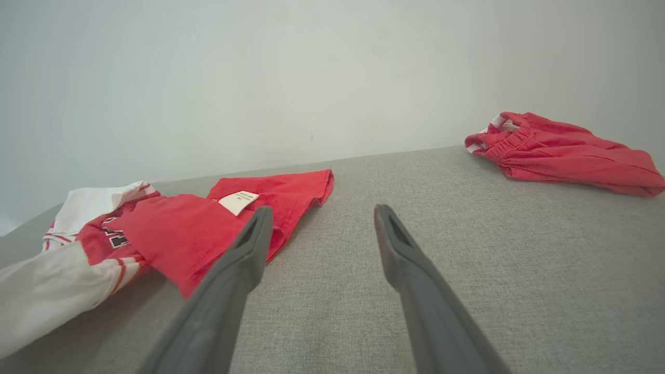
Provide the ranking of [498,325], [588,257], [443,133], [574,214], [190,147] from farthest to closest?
[190,147] → [443,133] → [574,214] → [588,257] → [498,325]

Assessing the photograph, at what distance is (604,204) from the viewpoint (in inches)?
9.23

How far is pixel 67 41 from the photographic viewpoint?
1.714 feet

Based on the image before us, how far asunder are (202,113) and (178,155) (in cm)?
14.0

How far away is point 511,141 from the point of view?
0.928ft

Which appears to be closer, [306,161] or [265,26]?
[265,26]

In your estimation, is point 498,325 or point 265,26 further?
point 265,26

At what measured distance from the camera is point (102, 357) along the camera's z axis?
0.600ft

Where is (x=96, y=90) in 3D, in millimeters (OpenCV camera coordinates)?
(-561, -273, 571)

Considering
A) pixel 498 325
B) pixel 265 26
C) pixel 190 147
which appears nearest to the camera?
pixel 498 325

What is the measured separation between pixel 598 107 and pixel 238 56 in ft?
2.500

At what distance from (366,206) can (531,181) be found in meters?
0.192

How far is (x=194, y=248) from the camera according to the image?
0.226m

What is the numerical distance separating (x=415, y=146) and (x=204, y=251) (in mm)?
500

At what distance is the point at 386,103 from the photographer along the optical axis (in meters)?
0.537

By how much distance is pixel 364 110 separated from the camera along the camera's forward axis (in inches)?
21.62

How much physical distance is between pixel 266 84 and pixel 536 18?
53.5cm

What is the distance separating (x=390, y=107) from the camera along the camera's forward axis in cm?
54.1

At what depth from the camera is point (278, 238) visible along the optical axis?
0.241m

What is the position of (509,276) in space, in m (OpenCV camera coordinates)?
(0.134, 0.053, 0.186)

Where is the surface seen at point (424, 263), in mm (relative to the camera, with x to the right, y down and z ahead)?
(29, 18, 79)

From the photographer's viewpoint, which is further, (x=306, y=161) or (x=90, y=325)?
(x=306, y=161)

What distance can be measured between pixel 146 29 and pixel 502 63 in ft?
2.380
